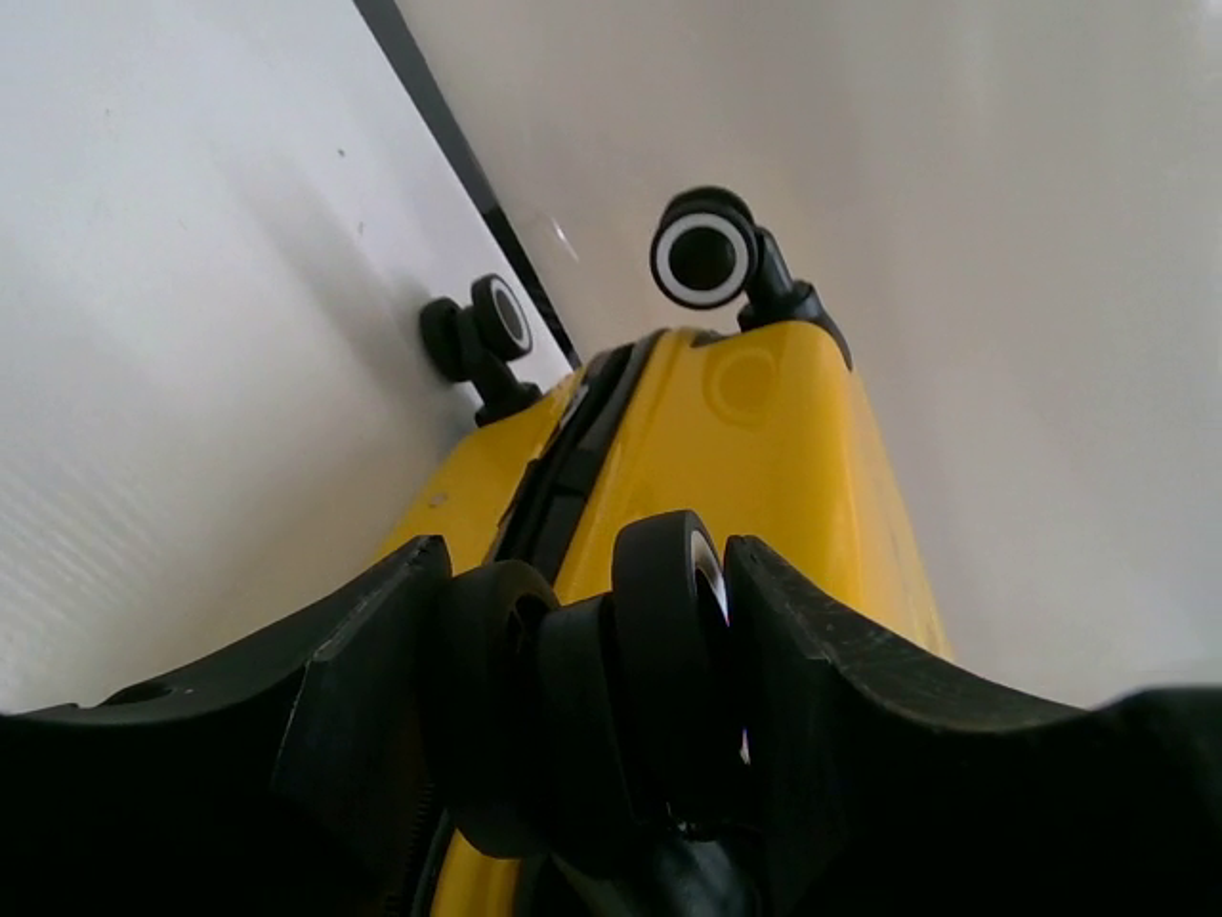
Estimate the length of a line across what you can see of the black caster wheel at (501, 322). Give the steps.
Physical size ≈ 5.2 cm
Edges: (483, 277), (515, 358)
Size in pixels = sqrt((515 - 483)^2 + (358 - 277)^2) = 87 px
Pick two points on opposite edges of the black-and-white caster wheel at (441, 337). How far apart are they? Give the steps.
Physical size ≈ 4.7 cm
Edges: (438, 298), (445, 376)
Size in pixels = sqrt((445 - 438)^2 + (376 - 298)^2) = 78 px
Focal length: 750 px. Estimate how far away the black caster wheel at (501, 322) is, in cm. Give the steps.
Distance from the camera = focal length * physical size / size in pixels = 750 * 5.2 / 87 = 44.8 cm
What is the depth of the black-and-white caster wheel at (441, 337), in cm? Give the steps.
Distance from the camera = focal length * physical size / size in pixels = 750 * 4.7 / 78 = 45.2 cm
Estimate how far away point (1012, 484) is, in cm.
70.8
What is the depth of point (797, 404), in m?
0.291
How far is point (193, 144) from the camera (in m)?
0.320
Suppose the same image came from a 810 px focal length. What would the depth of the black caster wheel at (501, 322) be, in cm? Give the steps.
Distance from the camera = focal length * physical size / size in pixels = 810 * 5.2 / 87 = 48.4 cm
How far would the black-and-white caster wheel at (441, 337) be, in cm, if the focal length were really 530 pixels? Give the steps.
Distance from the camera = focal length * physical size / size in pixels = 530 * 4.7 / 78 = 31.9 cm
